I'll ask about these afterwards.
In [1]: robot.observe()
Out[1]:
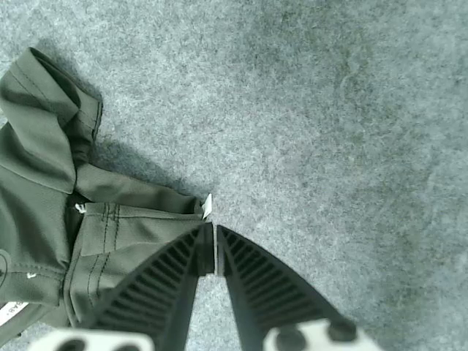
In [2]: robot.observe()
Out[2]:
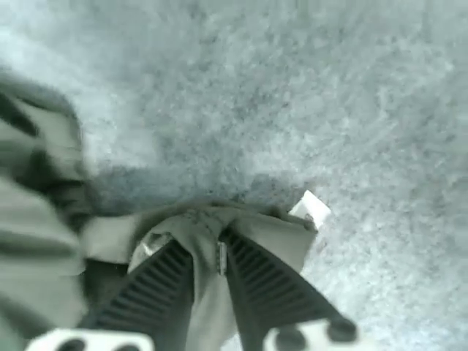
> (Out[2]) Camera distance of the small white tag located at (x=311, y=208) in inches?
6.2 inches
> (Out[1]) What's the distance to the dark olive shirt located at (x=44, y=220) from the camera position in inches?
8.1 inches
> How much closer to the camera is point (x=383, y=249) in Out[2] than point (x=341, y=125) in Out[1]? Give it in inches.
1.8 inches
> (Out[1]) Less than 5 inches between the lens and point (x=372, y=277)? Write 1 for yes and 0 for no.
0
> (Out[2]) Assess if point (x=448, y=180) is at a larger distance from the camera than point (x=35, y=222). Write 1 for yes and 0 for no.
1
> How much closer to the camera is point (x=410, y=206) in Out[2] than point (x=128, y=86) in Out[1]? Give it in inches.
2.3 inches
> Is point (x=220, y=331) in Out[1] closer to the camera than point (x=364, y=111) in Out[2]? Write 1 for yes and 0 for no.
0
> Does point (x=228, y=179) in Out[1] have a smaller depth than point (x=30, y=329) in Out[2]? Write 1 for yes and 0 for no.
0
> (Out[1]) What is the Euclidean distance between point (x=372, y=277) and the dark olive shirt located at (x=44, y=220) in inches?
8.8 inches
